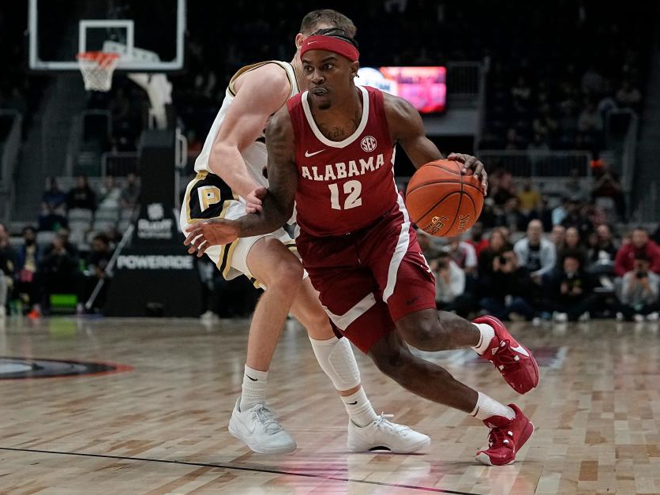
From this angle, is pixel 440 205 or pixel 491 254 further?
pixel 491 254

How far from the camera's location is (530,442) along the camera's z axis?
15.6ft

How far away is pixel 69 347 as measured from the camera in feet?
34.1

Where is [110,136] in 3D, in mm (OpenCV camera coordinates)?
(-4349, -2210, 22320)

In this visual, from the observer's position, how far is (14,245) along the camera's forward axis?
748 inches

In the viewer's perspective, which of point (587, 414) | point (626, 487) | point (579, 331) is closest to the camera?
point (626, 487)

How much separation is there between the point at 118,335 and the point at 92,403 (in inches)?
240

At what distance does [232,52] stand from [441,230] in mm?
21894

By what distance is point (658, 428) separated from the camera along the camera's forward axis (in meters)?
5.14

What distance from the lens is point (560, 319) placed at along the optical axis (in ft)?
48.9

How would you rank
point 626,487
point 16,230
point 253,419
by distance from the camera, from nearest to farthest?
point 626,487 → point 253,419 → point 16,230

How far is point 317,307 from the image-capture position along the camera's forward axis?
480 cm

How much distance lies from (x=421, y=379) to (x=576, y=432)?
107 centimetres

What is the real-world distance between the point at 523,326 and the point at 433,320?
979 cm

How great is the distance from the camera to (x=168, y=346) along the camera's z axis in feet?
34.8

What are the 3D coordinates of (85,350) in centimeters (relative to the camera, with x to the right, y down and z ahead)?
(-219, 93, 1009)

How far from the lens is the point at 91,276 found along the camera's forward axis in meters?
16.8

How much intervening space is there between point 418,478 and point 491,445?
430 millimetres

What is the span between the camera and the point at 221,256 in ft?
16.0

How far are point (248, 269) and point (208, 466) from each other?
92cm

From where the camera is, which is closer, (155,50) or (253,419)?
(253,419)

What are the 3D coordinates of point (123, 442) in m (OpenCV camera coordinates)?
(-0.88, 0.84, 4.82)

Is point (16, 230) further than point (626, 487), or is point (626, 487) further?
point (16, 230)
